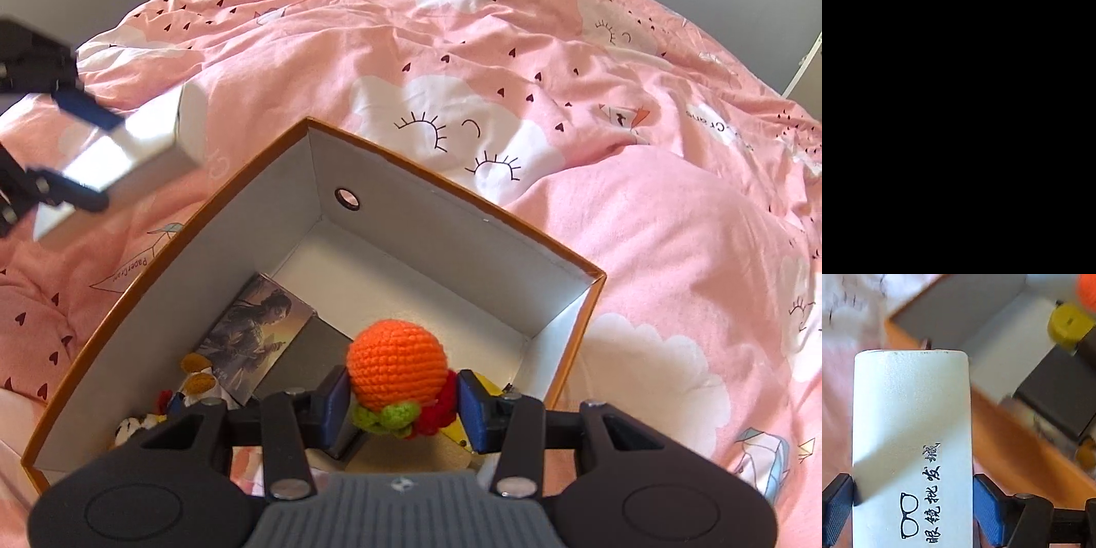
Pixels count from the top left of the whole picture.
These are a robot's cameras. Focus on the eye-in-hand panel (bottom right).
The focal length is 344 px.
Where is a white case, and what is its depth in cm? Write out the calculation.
Pixel: (911, 460)
Opposite edges: (852, 464), (972, 463)
Apparent size = √((972 − 852)² + (464 − 463)²) = 120 px
Actual size ≈ 4.7 cm
Depth = focal length × actual size ÷ apparent size = 344 × 4.7 ÷ 120 = 13.5 cm
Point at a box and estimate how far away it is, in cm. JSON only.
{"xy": [1029, 433], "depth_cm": 18.2}
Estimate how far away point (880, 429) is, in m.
0.135
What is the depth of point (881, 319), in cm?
38.7
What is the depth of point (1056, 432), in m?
0.275
